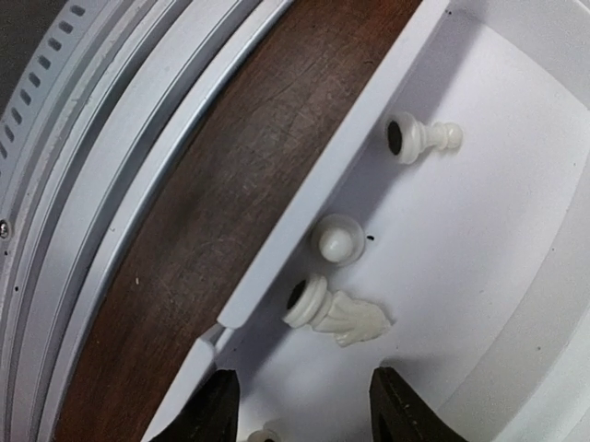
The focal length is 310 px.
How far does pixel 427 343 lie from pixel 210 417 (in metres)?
0.072

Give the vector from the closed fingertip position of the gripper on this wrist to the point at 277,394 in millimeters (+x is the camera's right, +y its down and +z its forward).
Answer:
(-10, 9, 9)

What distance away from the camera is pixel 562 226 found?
0.086 metres

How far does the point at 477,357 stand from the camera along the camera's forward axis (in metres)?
0.092

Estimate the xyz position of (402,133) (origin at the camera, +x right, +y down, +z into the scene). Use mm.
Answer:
(30, -25, 86)

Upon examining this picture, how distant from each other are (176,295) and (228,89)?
7.8 centimetres

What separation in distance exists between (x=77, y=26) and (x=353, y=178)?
15.8cm

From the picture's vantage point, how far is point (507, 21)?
0.081 meters

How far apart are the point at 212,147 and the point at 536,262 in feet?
0.405

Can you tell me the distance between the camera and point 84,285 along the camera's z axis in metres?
0.114

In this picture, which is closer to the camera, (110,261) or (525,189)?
(525,189)

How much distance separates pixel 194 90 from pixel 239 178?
0.126 ft

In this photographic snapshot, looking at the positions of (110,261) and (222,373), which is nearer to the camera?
(222,373)

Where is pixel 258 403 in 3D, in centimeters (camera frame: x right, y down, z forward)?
(-1.5, 6.9, 10.2)

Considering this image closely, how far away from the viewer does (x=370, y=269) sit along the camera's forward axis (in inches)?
3.79

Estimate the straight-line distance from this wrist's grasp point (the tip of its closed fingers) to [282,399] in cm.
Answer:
1.6

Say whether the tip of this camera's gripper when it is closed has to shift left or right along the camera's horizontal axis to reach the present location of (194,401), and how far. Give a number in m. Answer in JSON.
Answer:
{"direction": "left", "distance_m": 0.030}

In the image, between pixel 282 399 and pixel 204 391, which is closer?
pixel 204 391

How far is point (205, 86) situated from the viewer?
10.4 centimetres

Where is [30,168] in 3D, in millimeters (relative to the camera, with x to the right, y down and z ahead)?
(-135, -25, 115)

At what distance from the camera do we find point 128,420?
0.375ft

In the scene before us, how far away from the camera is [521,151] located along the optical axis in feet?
0.291

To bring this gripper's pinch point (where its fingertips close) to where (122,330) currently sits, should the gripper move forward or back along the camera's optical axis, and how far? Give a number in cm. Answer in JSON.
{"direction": "forward", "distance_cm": 2.0}

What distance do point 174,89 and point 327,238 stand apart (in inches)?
3.16

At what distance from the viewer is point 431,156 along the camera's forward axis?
0.093 metres
